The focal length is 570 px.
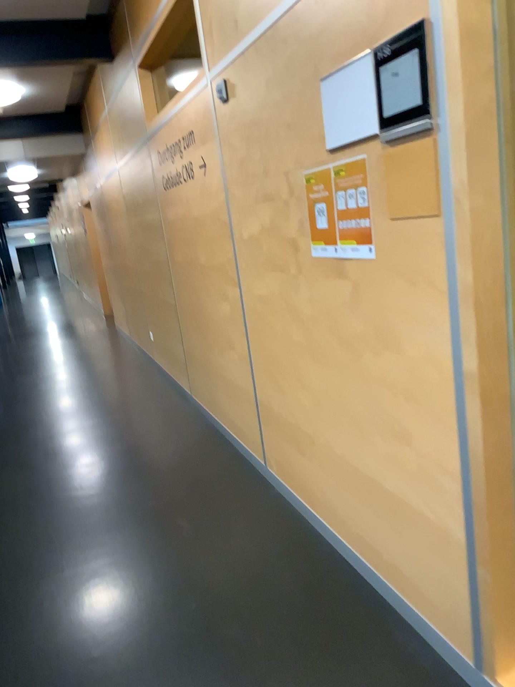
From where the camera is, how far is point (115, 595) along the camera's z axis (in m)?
2.29

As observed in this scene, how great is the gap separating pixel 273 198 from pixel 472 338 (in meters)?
1.15

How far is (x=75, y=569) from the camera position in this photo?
2.52 metres

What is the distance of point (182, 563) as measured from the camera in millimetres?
2449

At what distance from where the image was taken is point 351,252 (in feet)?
5.92

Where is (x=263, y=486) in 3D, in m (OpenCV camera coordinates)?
(0.04, 0.81, 3.07)

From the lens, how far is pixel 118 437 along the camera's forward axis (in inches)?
161

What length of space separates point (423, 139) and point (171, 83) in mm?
2800

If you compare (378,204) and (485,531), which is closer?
(485,531)

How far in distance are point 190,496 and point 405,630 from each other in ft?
4.74

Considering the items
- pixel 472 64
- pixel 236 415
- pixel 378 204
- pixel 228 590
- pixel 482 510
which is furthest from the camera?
pixel 236 415

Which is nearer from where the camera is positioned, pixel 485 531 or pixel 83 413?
pixel 485 531

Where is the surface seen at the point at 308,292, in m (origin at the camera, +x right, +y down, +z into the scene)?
(0.20, -0.17, 2.17)

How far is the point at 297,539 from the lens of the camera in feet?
8.28

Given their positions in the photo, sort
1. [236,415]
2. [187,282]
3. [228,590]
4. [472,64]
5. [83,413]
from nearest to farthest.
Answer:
[472,64] < [228,590] < [236,415] < [187,282] < [83,413]

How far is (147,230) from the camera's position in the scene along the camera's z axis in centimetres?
483

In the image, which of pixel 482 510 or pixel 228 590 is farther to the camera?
pixel 228 590

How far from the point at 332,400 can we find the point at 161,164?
2.32 metres

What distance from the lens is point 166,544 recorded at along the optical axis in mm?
2611

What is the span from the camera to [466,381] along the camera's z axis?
1404mm

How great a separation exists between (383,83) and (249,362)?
1758mm

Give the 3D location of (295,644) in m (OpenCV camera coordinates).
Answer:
(0.13, 1.03, 1.90)

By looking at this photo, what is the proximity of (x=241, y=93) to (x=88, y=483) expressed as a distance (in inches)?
92.4
